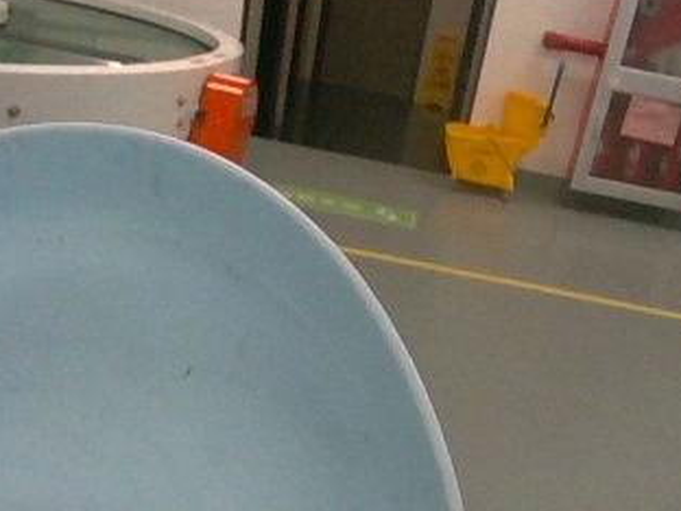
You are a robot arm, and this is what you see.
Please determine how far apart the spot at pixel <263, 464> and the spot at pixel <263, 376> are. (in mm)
Around 13mm
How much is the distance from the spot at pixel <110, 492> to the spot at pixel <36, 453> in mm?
Around 17mm
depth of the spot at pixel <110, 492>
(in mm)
Around 137mm
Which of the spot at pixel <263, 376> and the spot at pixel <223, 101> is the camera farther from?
The spot at pixel <223, 101>
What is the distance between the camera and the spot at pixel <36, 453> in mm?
Around 145mm
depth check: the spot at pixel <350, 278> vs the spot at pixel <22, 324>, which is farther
The spot at pixel <22, 324>
